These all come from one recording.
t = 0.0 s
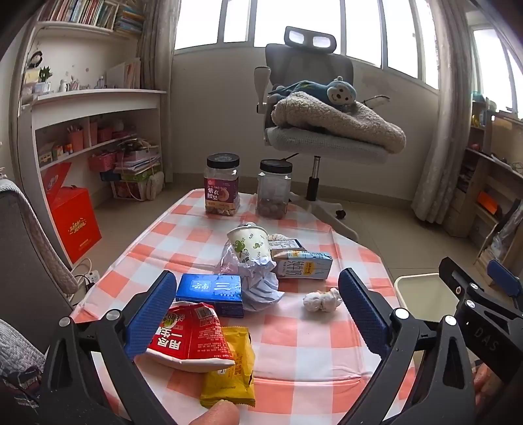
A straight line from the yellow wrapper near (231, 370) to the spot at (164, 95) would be 5.0 ft long.
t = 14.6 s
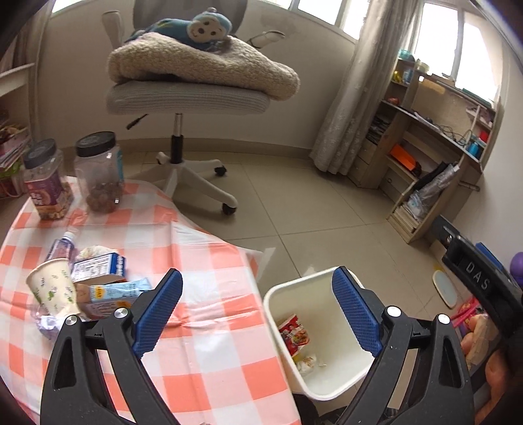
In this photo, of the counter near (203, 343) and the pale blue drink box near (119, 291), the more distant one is the counter.
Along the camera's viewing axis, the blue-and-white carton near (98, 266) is 0.8 ft out.
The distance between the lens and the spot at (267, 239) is 2.6 ft.
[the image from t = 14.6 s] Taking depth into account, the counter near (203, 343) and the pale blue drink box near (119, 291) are 0.4 ft apart.
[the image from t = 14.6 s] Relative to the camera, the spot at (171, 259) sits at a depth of 1.1 ft.
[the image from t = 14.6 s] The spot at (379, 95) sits 3.3 ft from the camera.
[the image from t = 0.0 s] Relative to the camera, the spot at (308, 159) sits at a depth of 4.5 ft.
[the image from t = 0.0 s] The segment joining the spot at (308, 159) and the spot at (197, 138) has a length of 2.7 ft.
